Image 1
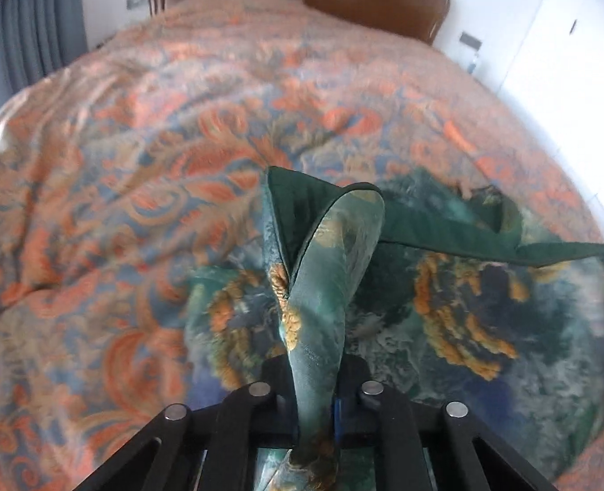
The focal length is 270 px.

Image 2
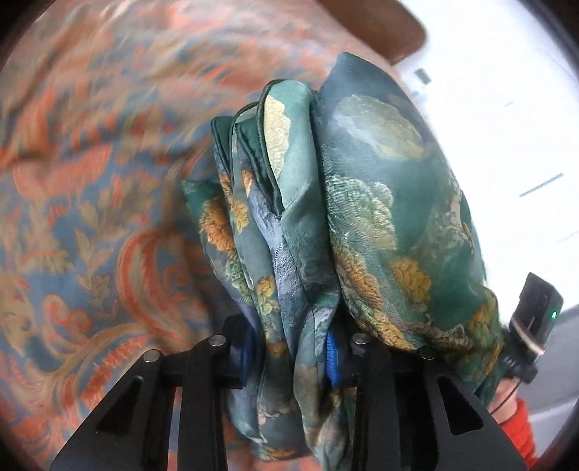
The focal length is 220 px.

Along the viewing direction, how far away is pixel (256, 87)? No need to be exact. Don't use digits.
Twenty-two centimetres.

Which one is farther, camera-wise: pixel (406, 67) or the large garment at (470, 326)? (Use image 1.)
Pixel (406, 67).

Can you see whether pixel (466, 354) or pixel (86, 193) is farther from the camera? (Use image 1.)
Pixel (86, 193).

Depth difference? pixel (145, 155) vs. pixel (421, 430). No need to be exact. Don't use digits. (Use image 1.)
Twenty centimetres.

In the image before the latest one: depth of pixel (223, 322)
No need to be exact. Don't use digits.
Eighteen centimetres.

